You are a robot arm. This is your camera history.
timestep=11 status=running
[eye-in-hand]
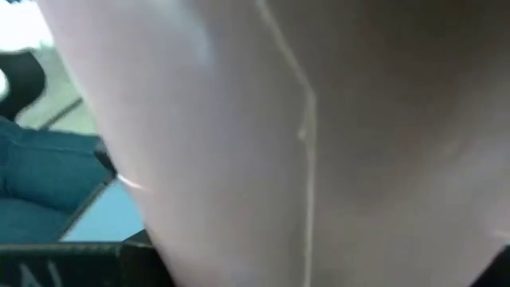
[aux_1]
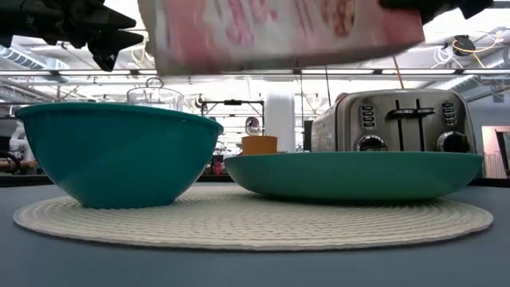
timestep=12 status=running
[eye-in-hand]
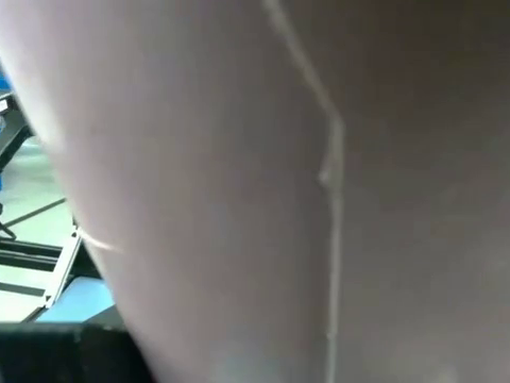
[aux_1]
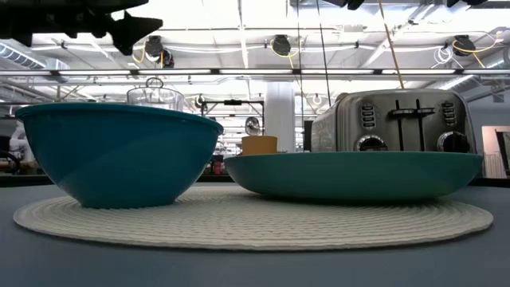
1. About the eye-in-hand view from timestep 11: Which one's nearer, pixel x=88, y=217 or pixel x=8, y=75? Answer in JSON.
{"value": "pixel x=88, y=217"}
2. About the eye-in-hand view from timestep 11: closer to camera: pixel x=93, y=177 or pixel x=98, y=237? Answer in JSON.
{"value": "pixel x=98, y=237"}
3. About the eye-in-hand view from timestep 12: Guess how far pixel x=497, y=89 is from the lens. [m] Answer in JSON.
{"value_m": 0.045}
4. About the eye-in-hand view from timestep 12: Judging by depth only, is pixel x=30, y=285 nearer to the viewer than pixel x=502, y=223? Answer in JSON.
{"value": false}
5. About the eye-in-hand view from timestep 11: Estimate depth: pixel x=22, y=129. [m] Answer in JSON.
{"value_m": 0.511}
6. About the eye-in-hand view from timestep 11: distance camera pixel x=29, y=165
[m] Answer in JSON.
{"value_m": 0.452}
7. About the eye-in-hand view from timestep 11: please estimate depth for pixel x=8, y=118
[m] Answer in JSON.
{"value_m": 0.564}
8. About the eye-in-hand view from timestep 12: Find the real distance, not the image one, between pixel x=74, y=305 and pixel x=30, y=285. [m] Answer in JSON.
{"value_m": 0.135}
